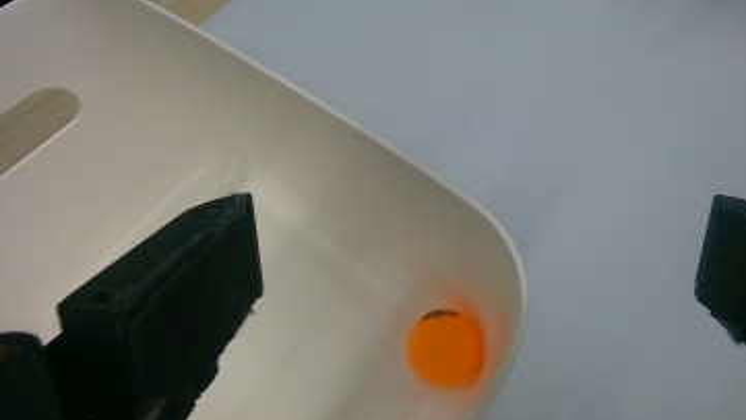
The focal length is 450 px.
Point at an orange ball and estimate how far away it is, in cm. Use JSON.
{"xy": [445, 340], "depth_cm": 24.4}
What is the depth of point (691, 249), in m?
0.29
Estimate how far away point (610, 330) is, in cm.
26.7
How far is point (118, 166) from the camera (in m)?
0.27
